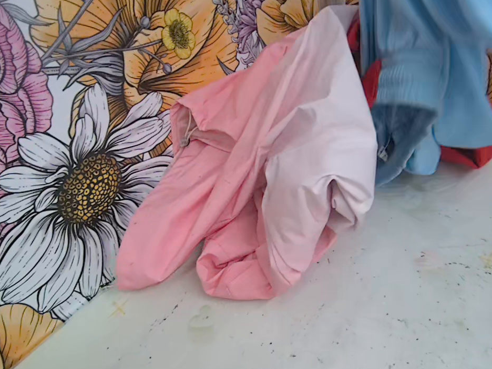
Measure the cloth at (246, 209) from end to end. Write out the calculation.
Physical size ≈ 34.5 cm
Opposite edges: (239, 298), (259, 56)
Size in pixels = √((259 - 239)² + (298 - 56)²) = 243 px
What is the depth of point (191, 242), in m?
0.48
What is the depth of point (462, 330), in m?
0.38
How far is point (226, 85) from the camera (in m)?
0.57
